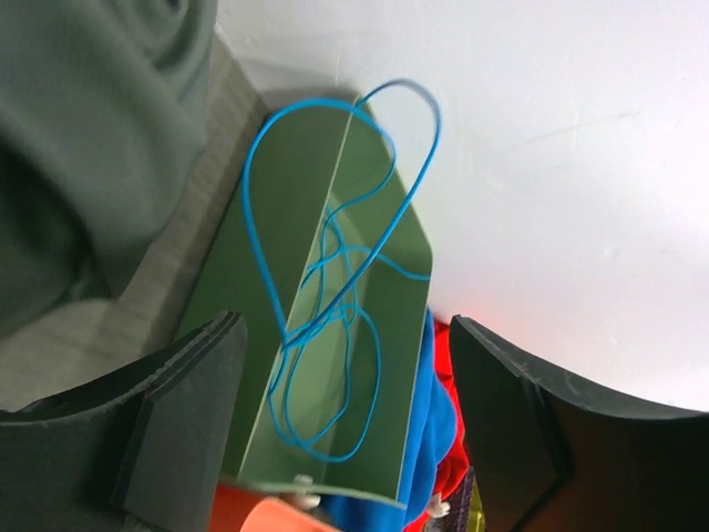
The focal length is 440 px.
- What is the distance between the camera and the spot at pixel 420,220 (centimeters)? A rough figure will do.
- 33 cm
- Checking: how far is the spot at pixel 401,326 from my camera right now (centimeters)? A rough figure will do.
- 35 cm
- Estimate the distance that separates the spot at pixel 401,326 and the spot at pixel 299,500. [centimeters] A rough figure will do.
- 17 cm
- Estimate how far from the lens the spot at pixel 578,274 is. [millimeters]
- 352 mm
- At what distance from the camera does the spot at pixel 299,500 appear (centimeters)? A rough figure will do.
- 21 cm
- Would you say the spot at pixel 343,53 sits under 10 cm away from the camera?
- Nope
